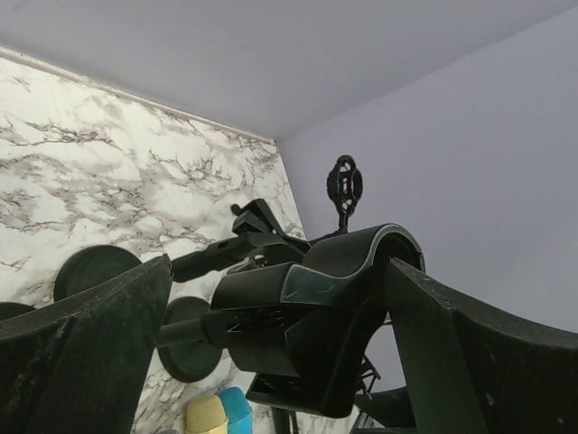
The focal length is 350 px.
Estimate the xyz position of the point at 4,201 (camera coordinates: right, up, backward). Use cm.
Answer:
(-26.7, 1.9, -32.6)

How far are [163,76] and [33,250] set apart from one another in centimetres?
30.5

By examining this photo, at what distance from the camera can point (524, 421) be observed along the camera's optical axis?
0.06 m

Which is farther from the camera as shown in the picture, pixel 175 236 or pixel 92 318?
pixel 175 236

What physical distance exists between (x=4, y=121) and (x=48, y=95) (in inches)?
2.66

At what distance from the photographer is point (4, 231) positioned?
0.32 m

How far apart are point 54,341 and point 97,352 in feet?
0.06

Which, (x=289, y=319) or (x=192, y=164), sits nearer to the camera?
(x=289, y=319)

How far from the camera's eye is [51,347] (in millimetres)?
76

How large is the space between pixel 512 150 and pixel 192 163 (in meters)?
0.66

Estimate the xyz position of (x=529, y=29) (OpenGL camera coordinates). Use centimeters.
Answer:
(49.3, 39.7, -72.4)

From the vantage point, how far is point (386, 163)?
2.816 ft

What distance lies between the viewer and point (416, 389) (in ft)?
0.37

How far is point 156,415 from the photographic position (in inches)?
15.52

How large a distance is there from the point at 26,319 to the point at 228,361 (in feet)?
1.56

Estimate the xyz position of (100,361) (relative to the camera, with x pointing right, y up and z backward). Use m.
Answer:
(-0.052, -0.038, -0.095)

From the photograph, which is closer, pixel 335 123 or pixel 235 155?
pixel 235 155

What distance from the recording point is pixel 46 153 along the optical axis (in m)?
0.38

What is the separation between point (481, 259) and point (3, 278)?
0.83 metres

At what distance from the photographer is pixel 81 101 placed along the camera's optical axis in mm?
435

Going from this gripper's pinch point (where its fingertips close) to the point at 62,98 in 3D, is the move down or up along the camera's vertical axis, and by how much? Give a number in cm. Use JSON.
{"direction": "up", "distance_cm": 16.4}

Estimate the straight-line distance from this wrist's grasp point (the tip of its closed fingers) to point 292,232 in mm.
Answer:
704

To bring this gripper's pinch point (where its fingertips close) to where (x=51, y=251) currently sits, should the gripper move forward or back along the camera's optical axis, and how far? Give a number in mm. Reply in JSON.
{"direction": "forward", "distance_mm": 199}

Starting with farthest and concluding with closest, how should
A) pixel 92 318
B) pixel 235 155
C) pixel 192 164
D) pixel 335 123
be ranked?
pixel 335 123 → pixel 235 155 → pixel 192 164 → pixel 92 318

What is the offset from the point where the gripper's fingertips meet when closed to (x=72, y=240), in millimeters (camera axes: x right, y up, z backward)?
(-226, -1, -223)

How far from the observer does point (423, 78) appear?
32.04 inches

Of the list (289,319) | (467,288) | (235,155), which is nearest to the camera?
(289,319)
